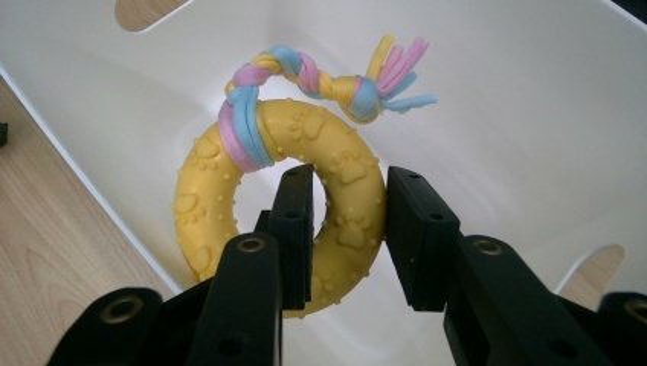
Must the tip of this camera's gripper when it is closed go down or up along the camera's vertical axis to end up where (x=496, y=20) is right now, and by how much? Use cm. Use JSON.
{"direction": "up", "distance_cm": 9.1}

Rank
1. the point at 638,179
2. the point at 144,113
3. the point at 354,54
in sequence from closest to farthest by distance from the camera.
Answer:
the point at 638,179, the point at 144,113, the point at 354,54

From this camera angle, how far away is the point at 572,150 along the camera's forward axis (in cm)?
18.2

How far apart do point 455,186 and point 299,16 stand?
0.18 m

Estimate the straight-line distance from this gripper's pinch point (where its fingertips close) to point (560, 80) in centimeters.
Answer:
13.6

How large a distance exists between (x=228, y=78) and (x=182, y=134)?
0.193ft

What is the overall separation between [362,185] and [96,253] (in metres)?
0.23

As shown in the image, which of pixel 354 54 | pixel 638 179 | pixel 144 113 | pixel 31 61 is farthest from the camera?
pixel 354 54

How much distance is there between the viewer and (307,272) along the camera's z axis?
3.12 inches

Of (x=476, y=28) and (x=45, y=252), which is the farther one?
(x=45, y=252)

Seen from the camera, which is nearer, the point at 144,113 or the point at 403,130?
the point at 144,113

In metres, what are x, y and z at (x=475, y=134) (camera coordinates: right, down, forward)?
(0.106, -0.033, 0.230)

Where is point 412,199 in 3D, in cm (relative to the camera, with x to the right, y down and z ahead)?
(2.2, 0.4, 8.2)

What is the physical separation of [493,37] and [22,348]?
0.34 m

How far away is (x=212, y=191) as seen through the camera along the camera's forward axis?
96 mm

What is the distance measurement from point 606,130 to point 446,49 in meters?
0.10

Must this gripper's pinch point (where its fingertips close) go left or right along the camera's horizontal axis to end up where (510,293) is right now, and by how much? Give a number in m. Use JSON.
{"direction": "right", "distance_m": 0.023}

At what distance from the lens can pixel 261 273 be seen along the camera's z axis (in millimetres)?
62

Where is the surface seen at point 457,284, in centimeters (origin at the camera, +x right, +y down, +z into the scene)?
(2.9, 2.2, 7.3)

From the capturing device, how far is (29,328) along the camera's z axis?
0.717 feet

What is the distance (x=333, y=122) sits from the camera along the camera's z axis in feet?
0.32

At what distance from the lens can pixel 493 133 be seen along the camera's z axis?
0.22 m

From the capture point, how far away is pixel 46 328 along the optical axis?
21.9cm

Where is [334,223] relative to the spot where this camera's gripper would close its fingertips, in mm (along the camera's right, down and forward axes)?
(-5, 5, -17)

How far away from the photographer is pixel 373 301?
231 mm

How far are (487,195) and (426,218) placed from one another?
0.20 metres
